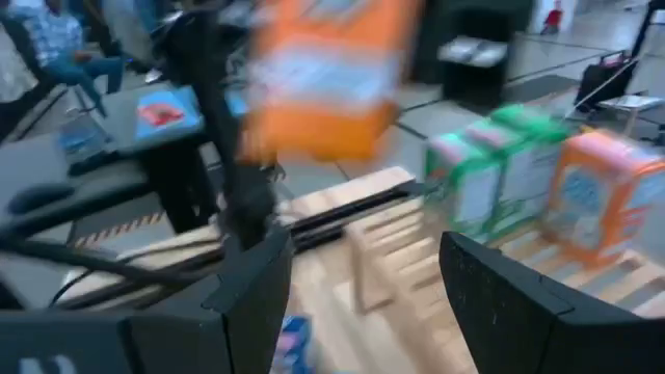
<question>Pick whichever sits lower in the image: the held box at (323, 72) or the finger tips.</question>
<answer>The finger tips.</answer>
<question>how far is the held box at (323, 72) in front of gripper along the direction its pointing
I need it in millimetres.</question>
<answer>8 mm.</answer>
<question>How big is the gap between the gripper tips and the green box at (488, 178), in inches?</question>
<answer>9.8 in.</answer>
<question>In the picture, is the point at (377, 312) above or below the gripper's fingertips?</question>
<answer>Below.</answer>
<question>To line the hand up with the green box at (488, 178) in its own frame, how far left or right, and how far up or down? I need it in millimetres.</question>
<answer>Right 134 mm, then down 47 mm.</answer>
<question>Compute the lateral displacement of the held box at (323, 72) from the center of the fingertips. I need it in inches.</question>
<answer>Left 0.6 in.</answer>
